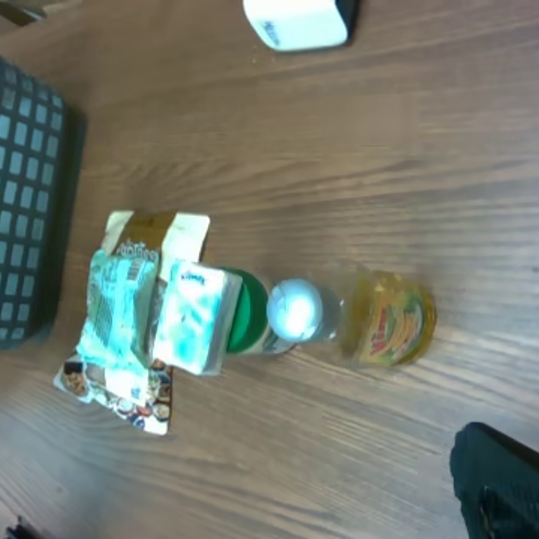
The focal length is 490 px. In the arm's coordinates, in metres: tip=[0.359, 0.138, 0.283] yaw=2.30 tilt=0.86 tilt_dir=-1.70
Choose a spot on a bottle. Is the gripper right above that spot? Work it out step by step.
Bottle: pixel (361, 309)
Where the gripper would land: (488, 383)
Error right in the image ≈ -0.037 m
Error up in the image ≈ 0.043 m
Image right, in the arm's axes = (cos(yaw), sin(yaw)) = (cos(2.30), sin(2.30)) = (-0.666, 0.746)
Image up, in the arm's axes = (-sin(yaw), cos(yaw)) = (-0.746, -0.666)
Move = error right * image right + error up * image up = -0.037 * (-0.666, 0.746) + 0.043 * (-0.746, -0.666) = (-0.007, -0.056) m
Target = tip + move = (0.359, 0.138) + (-0.007, -0.056) = (0.352, 0.082) m
Distance to move = sqrt((-0.007)^2 + (-0.056)^2) = 0.056 m
Lined up (within 0.02 m)? 0.056 >= 0.02, so no
